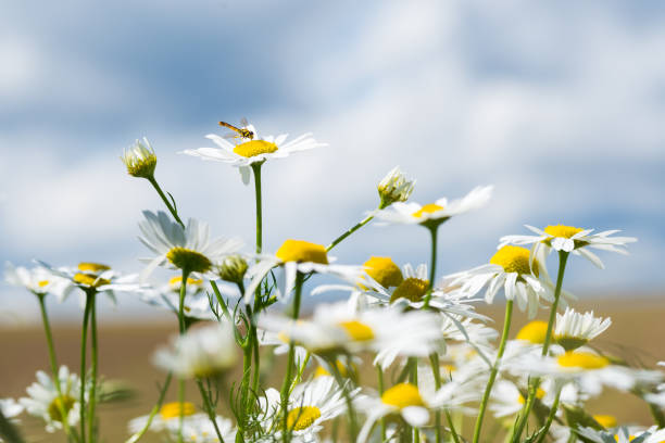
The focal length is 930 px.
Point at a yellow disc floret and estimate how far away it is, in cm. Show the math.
Location: (302, 252)
Edges: (277, 250), (327, 254)
Apparent span = sqrt((327 - 277)^2 + (254 - 250)^2) = 50 px
Real span ≈ 1.3 cm
Distance from the camera = focal length * real span / apparent span = 930 * 1.3 / 50 = 24.2 cm
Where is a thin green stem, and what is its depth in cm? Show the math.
Location: (258, 205)
Edges: (258, 162), (260, 253)
Apparent span = sqrt((260 - 258)^2 + (253 - 162)^2) = 91 px
Real span ≈ 2.8 cm
Distance from the camera = focal length * real span / apparent span = 930 * 2.8 / 91 = 28.6 cm
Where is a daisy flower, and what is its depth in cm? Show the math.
Location: (361, 330)
Edges: (259, 324), (439, 334)
Apparent span = sqrt((439 - 259)^2 + (334 - 324)^2) = 180 px
Real span ≈ 3.7 cm
Distance from the camera = focal length * real span / apparent span = 930 * 3.7 / 180 = 19.1 cm
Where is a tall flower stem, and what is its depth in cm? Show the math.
Location: (53, 363)
Edges: (40, 294), (68, 439)
Apparent span = sqrt((68 - 40)^2 + (439 - 294)^2) = 148 px
Real span ≈ 4.2 cm
Distance from the camera = focal length * real span / apparent span = 930 * 4.2 / 148 = 26.4 cm
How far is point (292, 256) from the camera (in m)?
0.233
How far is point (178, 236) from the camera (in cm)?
23.8
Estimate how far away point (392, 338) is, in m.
0.187
